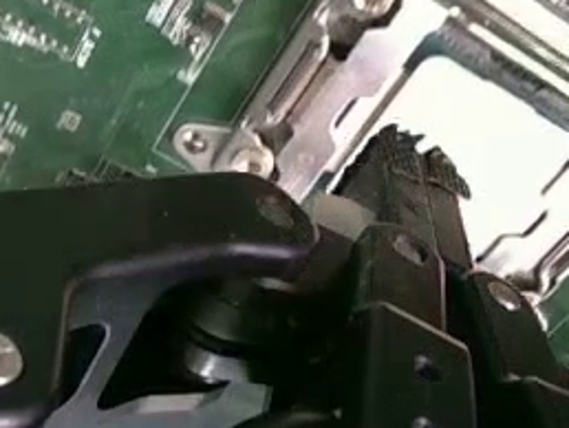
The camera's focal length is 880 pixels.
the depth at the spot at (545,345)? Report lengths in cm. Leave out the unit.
11.5
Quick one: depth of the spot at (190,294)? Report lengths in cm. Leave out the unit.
10.5
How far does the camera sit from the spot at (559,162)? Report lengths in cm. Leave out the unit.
18.1
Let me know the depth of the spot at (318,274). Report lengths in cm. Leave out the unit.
11.4
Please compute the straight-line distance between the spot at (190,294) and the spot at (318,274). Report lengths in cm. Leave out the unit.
1.8
